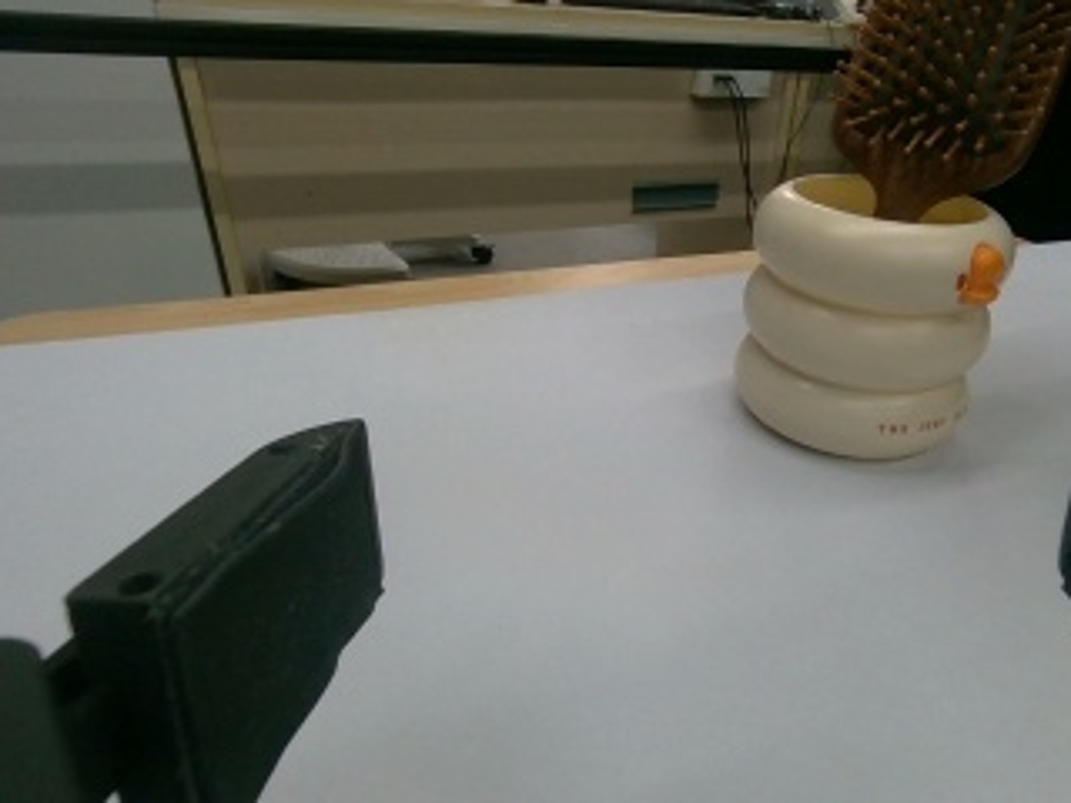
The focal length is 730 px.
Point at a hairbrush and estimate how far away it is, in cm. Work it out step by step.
Position in the image: (952, 71)
Edges: (838, 110), (1049, 110)
Apparent size = 1049 - 838 = 211 px
Physical size ~ 7.9 cm
Distance = focal length * physical size / apparent size = 730 * 7.9 / 211 = 27.3 cm
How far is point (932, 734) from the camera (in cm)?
19.1
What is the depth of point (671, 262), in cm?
55.7
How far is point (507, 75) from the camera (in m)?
1.338
